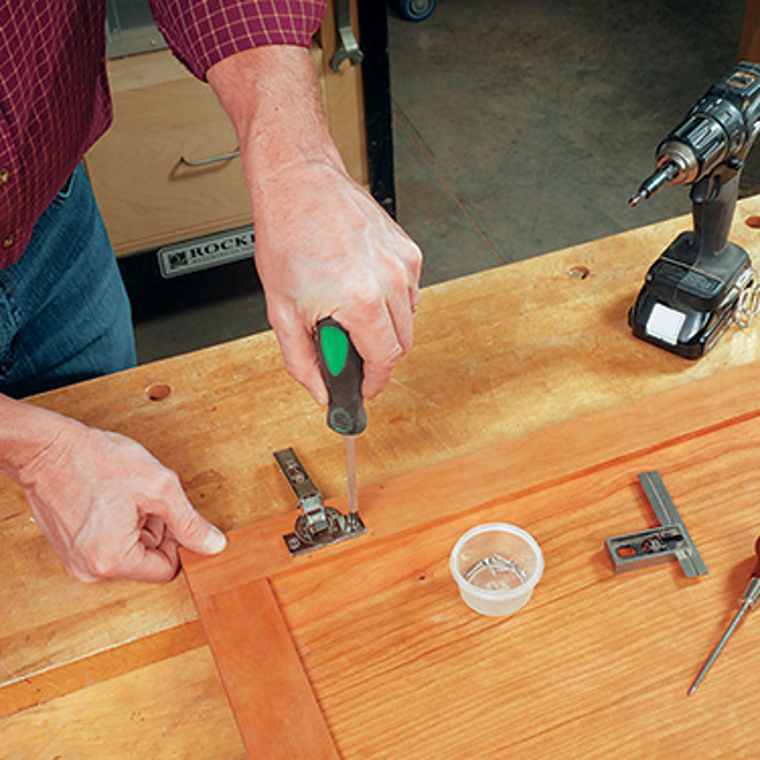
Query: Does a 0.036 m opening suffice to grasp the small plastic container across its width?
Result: no
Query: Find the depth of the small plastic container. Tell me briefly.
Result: It's about 1.2 m away.
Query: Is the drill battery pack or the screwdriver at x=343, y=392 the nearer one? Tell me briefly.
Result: Pretty sure it's the screwdriver.
